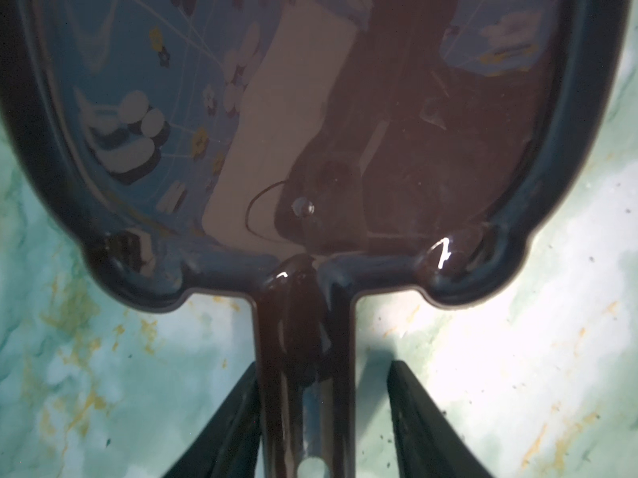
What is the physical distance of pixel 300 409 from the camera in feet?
0.31

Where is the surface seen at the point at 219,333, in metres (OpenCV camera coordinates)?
(-0.035, 0.032, 0.100)

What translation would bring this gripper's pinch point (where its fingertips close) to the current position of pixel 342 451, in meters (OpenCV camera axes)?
(0.007, 0.025, 0.002)

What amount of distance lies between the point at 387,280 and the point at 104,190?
8.9cm

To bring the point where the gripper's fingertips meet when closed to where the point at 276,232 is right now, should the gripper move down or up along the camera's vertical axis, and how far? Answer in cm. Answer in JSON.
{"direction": "up", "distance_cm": 4.7}

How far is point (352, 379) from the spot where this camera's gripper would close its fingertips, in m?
0.01

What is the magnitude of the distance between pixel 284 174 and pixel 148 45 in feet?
0.17

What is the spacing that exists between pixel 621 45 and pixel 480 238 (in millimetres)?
70

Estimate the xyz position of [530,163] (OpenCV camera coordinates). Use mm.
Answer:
(60, -20, 73)

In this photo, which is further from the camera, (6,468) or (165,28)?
(6,468)

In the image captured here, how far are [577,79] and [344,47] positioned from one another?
0.212ft

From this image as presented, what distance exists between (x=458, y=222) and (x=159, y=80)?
9.8cm

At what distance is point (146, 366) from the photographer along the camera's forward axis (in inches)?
4.10

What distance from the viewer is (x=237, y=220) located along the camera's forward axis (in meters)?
0.09

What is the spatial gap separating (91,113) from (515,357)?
15.8 centimetres

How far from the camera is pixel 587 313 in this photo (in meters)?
0.09

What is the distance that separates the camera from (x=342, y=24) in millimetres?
74

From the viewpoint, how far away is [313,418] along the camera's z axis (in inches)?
3.77

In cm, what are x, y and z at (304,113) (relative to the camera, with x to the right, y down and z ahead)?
(-0.4, -3.6, 7.9)

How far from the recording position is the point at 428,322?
95 mm

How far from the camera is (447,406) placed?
0.330 feet

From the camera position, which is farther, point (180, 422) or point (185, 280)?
point (180, 422)

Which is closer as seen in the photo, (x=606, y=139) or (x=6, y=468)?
(x=606, y=139)

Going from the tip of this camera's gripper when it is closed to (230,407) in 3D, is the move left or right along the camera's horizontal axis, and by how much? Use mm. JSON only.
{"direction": "left", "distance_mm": 25}

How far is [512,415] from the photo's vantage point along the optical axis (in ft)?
0.33
